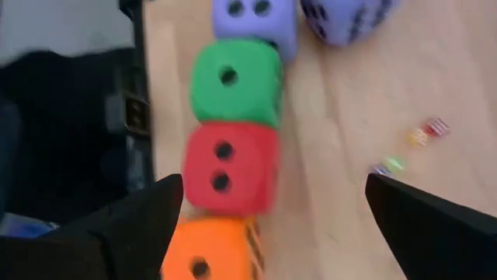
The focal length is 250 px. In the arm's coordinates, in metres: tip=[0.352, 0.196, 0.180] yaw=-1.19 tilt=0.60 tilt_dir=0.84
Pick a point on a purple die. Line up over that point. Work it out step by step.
Purple die: at (344, 20)
Where the gripper would land: (304, 184)
Error right in the picture: about 0.045 m
Error up in the picture: about 0.144 m
Picture right, in the arm's axes = (cos(yaw), sin(yaw)) = (cos(-1.19), sin(-1.19)) = (0.372, -0.928)
Picture up, in the arm's axes = (-sin(yaw), cos(yaw)) = (0.928, 0.372)
Move = error right * picture right + error up * picture up = 0.045 * (0.372, -0.928) + 0.144 * (0.928, 0.372) = (0.150, 0.012) m
Goal = tip + move = (0.352, 0.196) + (0.150, 0.012) = (0.502, 0.208) m
Distance to move = sqrt(0.150^2 + 0.012^2) = 0.150 m
Lined up before the move (within 0.02 m)? 0.150 >= 0.02, so no
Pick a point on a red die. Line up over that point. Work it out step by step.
Red die: at (230, 162)
Where the gripper would land: (304, 184)
Error right in the picture: about -0.052 m
Error up in the picture: about 0.016 m
Picture right, in the arm's axes = (cos(yaw), sin(yaw)) = (cos(-1.19), sin(-1.19)) = (0.372, -0.928)
Picture up, in the arm's axes = (-sin(yaw), cos(yaw)) = (0.928, 0.372)
Move = error right * picture right + error up * picture up = -0.052 * (0.372, -0.928) + 0.016 * (0.928, 0.372) = (-0.004, 0.054) m
Goal = tip + move = (0.352, 0.196) + (-0.004, 0.054) = (0.348, 0.250) m
Distance to move = sqrt((-0.004)^2 + 0.054^2) = 0.054 m
Lined up before the move (within 0.02 m)? 0.054 >= 0.02, so no
